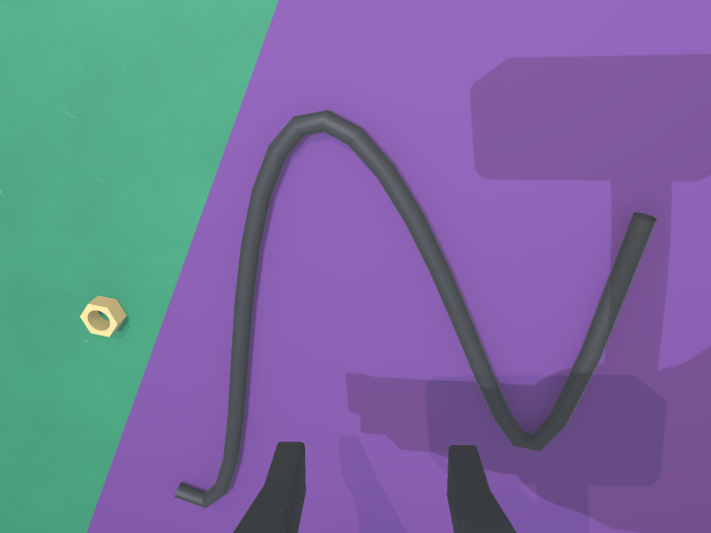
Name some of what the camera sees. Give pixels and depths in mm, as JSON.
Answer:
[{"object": "nut", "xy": [99, 322], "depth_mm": 215}]

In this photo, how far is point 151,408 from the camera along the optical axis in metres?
0.23

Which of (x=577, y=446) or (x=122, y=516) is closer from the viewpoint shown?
(x=577, y=446)

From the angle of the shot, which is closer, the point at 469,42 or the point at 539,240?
the point at 469,42

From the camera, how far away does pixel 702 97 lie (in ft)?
0.50

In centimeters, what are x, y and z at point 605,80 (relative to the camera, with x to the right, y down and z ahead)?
(6.8, -5.1, 15.5)

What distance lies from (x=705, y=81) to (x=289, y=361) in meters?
0.16

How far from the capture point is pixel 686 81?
0.500ft

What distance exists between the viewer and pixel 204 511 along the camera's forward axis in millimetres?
255

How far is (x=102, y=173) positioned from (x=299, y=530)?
17.0 cm

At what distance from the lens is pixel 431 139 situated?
0.556ft

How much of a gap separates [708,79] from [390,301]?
0.366 feet

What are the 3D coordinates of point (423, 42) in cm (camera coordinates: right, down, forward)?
(1.9, -6.2, 15.9)

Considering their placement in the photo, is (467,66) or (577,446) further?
(577,446)

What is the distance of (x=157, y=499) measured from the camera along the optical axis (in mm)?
257

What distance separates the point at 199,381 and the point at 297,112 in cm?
11.4

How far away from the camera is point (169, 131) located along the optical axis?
18.2cm

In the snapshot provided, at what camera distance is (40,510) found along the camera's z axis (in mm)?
274
